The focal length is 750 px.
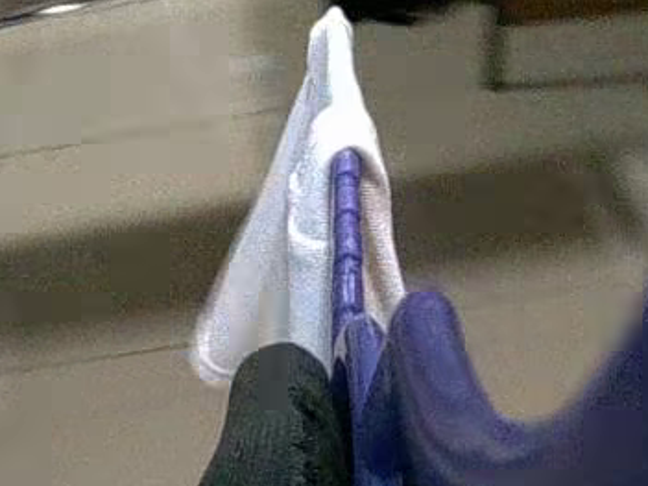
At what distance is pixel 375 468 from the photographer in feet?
0.229

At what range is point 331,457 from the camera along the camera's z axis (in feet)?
0.223

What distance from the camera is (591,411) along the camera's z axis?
0.063m

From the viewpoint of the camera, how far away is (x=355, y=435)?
0.075 meters

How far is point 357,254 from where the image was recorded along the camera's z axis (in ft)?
0.391
